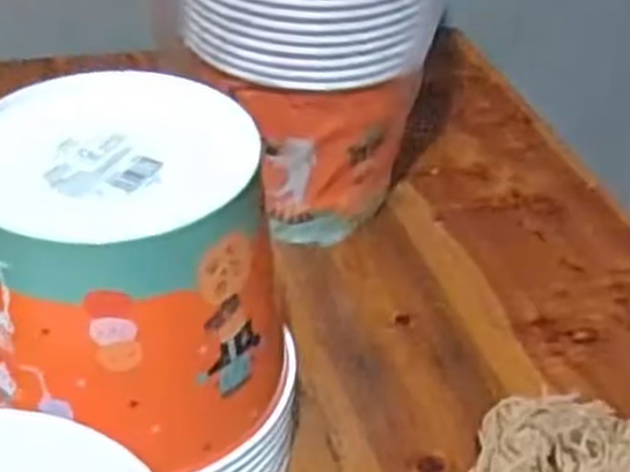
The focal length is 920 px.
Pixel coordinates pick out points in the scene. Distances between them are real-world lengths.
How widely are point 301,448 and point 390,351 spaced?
0.10m

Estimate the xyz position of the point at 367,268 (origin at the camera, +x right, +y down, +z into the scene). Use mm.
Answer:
(37, 23, 646)

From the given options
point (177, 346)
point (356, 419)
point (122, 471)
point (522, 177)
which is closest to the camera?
point (122, 471)

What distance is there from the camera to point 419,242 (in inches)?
26.22

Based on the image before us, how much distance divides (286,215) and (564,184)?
0.749 feet

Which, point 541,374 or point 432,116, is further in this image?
point 432,116

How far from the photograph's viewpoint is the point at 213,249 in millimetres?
370

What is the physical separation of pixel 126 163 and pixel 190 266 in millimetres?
65

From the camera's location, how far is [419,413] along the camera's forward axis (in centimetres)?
54.1

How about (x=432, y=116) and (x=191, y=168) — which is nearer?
(x=191, y=168)

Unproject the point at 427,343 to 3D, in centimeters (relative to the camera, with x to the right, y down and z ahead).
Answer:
(7.2, 6.9, 59.0)

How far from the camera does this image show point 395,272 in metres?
0.64

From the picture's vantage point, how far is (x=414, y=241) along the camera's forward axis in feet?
2.19

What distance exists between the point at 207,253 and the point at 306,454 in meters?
0.19

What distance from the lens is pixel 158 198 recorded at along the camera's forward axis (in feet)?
1.24

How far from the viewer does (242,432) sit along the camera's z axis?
435mm

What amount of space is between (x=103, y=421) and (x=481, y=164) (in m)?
0.44

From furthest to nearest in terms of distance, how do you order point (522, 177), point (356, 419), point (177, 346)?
point (522, 177), point (356, 419), point (177, 346)

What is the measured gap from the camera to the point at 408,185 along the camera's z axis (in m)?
0.72

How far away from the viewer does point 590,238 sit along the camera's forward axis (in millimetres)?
674

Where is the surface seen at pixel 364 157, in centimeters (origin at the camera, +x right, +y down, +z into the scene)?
(3.3, -5.3, 63.0)

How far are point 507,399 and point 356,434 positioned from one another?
90 mm

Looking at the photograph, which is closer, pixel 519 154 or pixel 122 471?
pixel 122 471
